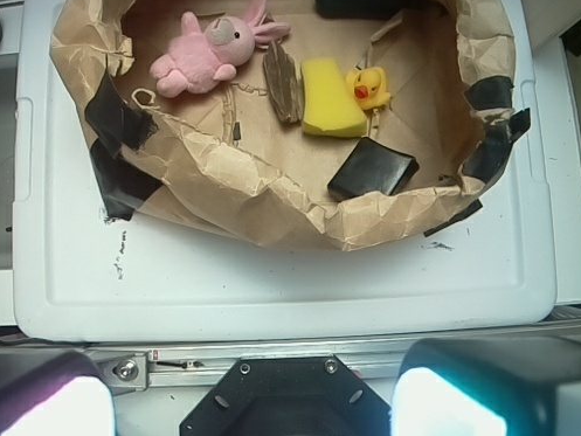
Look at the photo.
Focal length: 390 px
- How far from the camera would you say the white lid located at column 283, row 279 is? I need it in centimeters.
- 28.1 cm.
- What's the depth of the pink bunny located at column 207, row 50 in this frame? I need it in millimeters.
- 265 mm.
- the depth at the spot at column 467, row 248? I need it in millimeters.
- 299 mm.
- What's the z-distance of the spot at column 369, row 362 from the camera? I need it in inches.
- 11.0 in.
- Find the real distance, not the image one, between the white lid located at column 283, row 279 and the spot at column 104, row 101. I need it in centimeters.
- 16.9 cm.
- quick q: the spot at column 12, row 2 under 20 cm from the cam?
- No.
